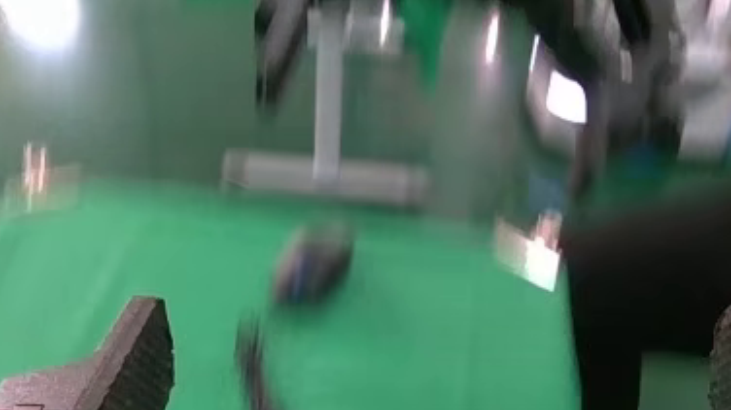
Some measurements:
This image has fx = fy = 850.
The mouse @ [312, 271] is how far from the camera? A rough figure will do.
Approximately 72 cm.

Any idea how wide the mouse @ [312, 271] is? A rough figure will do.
Approximately 6 cm.

